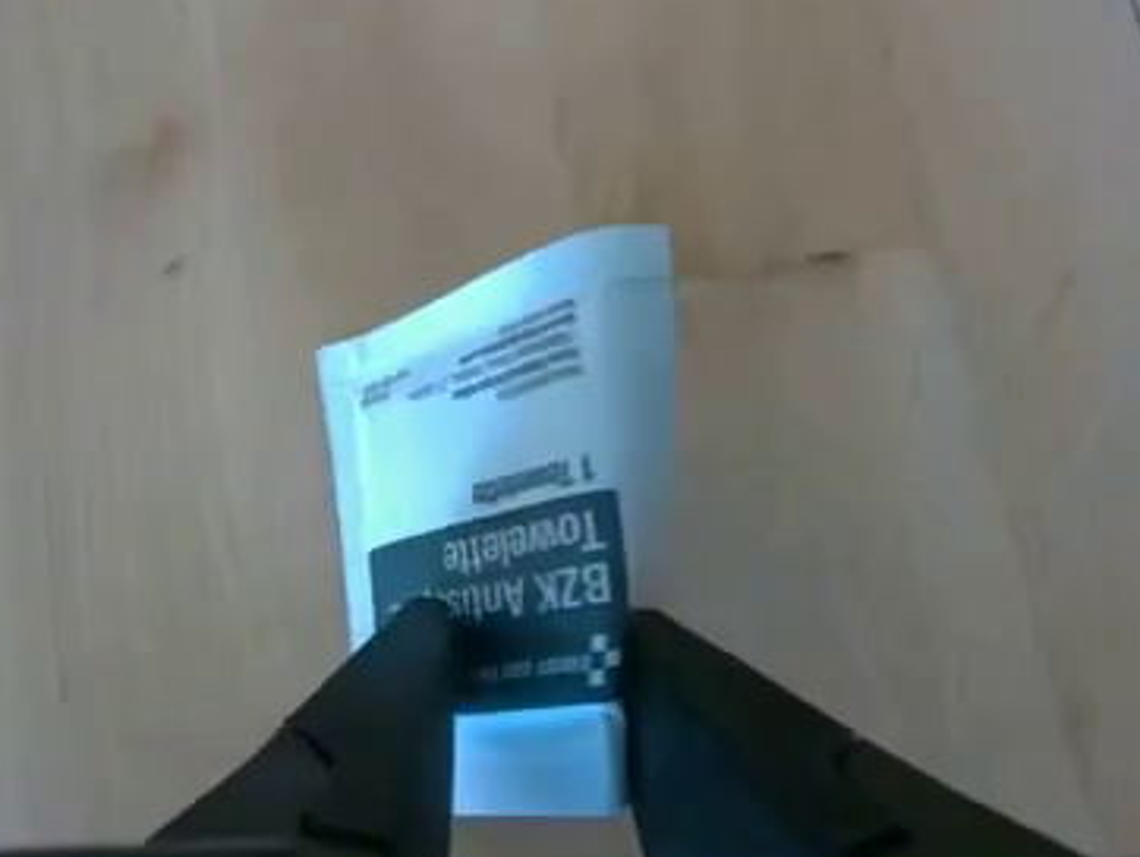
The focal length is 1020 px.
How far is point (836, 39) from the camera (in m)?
0.136
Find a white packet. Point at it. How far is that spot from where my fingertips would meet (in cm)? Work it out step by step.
Where the fingertips would meet: at (551, 651), depth ≈ 11.0 cm
White packet: at (499, 398), depth ≈ 10.2 cm
Ahead = object depth - fingertip depth = 10.2 - 11.0 = -0.8 cm
Right of the fingertips ≈ -0.6 cm
Down from the fingertips ≈ -2.6 cm
Total distance = sqrt(ahead^2 + right^2 + down^2) = sqrt((-0.8)^2 + (-0.6)^2 + (-2.6)^2) = 2.8 cm
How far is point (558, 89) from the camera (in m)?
0.137
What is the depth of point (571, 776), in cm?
9.6
